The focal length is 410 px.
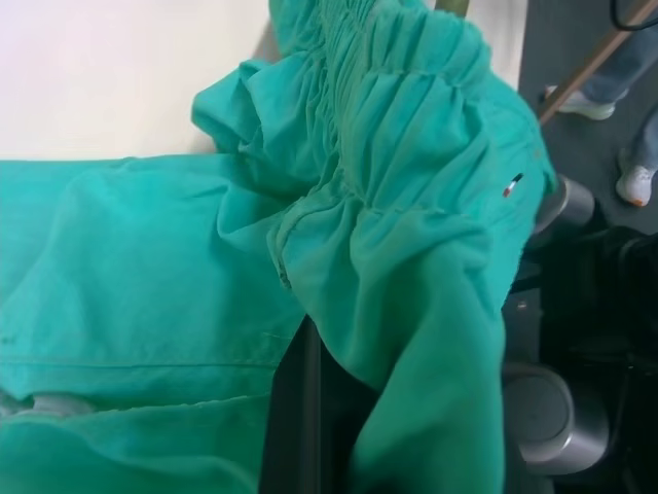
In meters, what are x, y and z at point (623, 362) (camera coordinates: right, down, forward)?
(0.244, 0.095, 0.334)

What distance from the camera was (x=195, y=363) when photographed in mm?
110

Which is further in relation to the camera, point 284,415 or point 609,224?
point 609,224

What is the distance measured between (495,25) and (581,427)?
348 mm

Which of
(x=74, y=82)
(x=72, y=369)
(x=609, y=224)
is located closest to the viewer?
(x=72, y=369)

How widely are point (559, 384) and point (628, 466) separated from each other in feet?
0.240

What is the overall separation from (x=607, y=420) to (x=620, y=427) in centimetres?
1.0

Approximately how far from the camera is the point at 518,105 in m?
0.080

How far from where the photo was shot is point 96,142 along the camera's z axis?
8.97 inches

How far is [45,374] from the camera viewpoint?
11.6 cm

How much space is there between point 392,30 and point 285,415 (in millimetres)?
66

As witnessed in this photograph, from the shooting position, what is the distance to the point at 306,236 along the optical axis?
7.3 cm

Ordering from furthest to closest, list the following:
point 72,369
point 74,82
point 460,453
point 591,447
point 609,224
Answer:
point 609,224, point 591,447, point 74,82, point 72,369, point 460,453

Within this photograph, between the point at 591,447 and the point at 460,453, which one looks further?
the point at 591,447

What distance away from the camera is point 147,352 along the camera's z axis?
4.53 inches

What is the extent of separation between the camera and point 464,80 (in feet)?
0.218

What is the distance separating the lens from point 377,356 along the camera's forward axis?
0.063m

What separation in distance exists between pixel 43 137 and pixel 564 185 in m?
0.477

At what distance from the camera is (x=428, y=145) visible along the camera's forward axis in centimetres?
6.4

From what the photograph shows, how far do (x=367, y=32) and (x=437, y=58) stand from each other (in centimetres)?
1.6

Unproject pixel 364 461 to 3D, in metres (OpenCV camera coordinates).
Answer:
(0.005, 0.032, 0.060)

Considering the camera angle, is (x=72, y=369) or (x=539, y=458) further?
(x=539, y=458)

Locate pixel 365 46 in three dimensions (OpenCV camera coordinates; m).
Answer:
(0.007, -0.039, 0.077)
